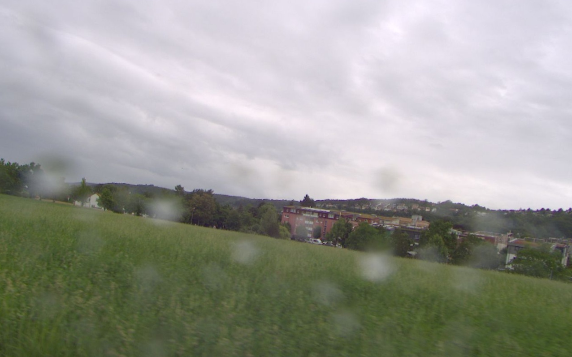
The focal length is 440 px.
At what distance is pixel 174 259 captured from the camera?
30.0 ft

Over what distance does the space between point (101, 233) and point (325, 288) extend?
7259 millimetres

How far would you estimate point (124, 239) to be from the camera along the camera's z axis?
457 inches

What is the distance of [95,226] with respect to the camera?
1337 cm

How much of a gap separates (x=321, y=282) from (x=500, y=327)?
10.7 feet

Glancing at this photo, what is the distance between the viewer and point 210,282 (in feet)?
22.9

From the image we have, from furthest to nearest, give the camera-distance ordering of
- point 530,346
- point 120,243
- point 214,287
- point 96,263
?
point 120,243 → point 96,263 → point 214,287 → point 530,346

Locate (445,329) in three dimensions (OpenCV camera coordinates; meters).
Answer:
(2.35, 2.14, 6.47)

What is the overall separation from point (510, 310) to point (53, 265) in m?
8.00

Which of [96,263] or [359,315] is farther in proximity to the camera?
[96,263]

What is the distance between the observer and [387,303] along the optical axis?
7.47 m

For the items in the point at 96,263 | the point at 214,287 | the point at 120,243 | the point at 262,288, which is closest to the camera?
the point at 214,287

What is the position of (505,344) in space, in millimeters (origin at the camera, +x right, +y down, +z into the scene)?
(2847, 2075, 5714)

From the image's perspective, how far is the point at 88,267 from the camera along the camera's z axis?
20.5 ft

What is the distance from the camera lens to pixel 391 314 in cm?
685

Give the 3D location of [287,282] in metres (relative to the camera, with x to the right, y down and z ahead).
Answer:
(0.03, 1.82, 7.91)

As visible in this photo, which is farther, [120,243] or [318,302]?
[120,243]

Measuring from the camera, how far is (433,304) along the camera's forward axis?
8111mm

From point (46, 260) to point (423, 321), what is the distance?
564 cm

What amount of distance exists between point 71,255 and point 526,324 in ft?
25.0

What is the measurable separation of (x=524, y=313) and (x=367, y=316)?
10.8 feet

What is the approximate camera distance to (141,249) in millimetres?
10470

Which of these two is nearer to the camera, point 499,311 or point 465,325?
point 465,325
